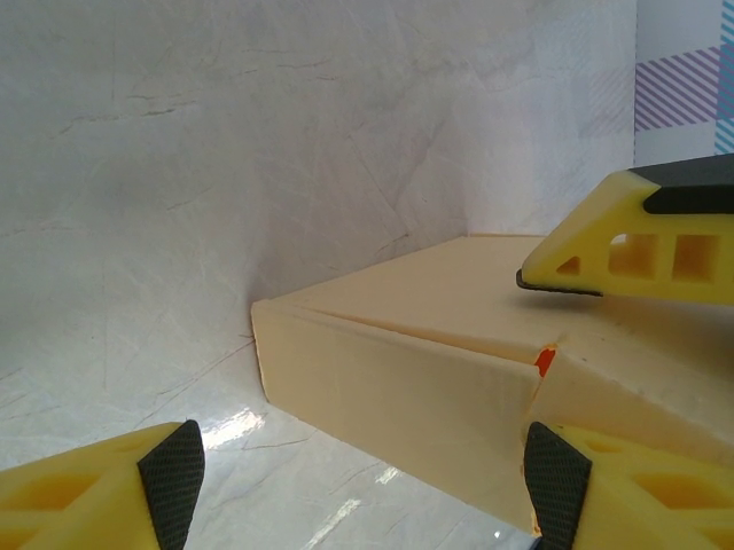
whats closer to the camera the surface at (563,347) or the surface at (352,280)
surface at (563,347)
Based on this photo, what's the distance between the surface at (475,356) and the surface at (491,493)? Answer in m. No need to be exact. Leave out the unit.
0.04
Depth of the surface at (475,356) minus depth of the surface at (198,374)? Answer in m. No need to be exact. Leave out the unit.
-0.04
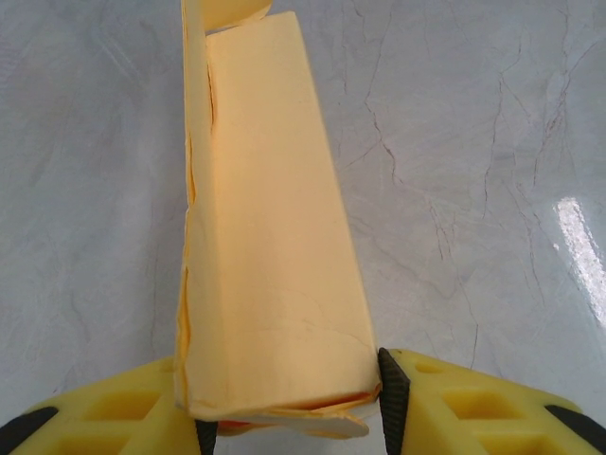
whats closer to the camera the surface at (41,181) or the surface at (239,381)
surface at (239,381)
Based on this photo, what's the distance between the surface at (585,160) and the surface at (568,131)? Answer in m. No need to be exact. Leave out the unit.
0.02
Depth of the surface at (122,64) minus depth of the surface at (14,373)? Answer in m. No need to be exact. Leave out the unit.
0.12
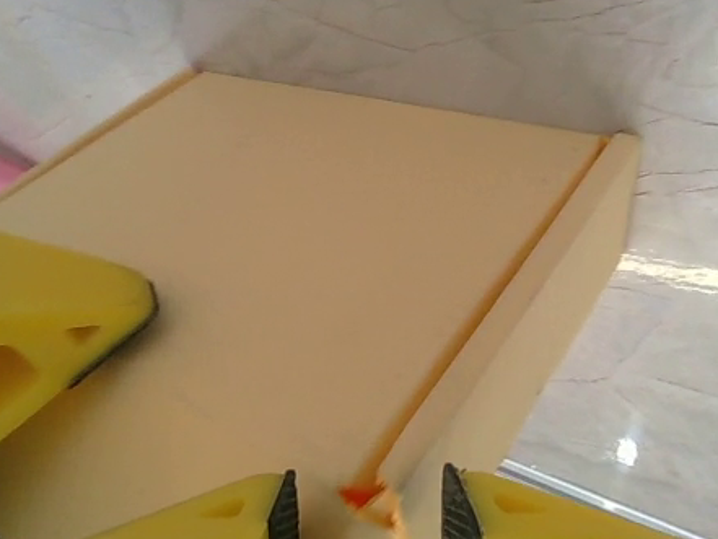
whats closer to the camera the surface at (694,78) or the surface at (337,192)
surface at (694,78)
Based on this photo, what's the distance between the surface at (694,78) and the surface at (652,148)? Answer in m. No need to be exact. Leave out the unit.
0.02
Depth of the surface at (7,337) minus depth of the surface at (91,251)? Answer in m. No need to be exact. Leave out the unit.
-0.05
